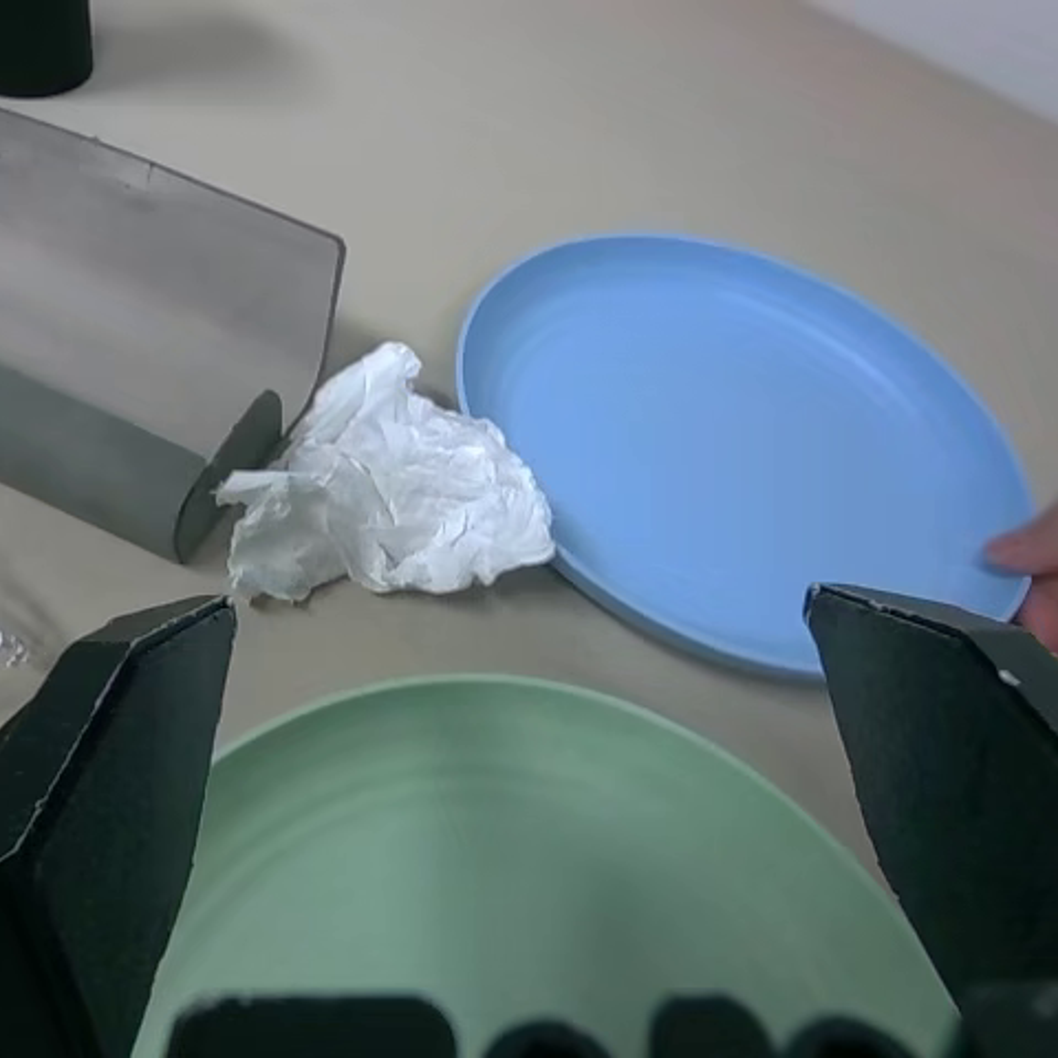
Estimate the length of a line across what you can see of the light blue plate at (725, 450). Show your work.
True size ~ 18.3 cm
Opposite edges: (457, 361), (986, 538)
Size in the image = sqrt((986 - 457)**2 + (538 - 361)**2) = 558 px
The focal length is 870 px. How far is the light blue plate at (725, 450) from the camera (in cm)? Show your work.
Distance from the camera = focal length * true size / size in the image = 870 * 18.3 / 558 = 28.5 cm
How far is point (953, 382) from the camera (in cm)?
31.7
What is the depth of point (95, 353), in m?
0.259
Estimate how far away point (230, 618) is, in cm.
10.2
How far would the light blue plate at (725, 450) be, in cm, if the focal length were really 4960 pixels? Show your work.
Distance from the camera = focal length * true size / size in the image = 4960 * 18.3 / 558 = 162.7 cm
